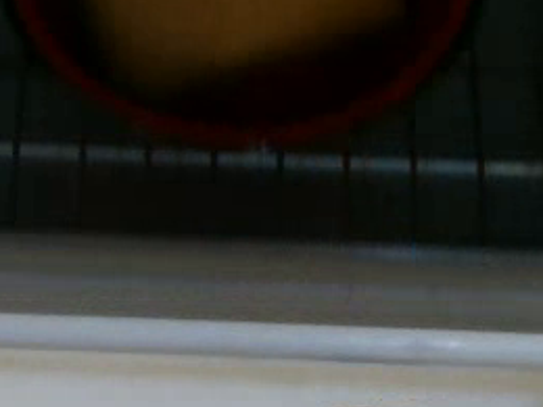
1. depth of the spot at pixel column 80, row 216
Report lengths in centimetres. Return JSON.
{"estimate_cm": 46.7}
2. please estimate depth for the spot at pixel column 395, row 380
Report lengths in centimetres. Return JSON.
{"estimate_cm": 46.0}
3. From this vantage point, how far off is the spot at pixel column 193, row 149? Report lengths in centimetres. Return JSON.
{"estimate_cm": 48.4}
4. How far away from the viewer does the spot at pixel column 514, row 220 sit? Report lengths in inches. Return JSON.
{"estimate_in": 19.2}
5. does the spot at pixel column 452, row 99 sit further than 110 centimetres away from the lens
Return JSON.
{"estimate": false}
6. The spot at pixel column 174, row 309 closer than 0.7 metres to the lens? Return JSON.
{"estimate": true}
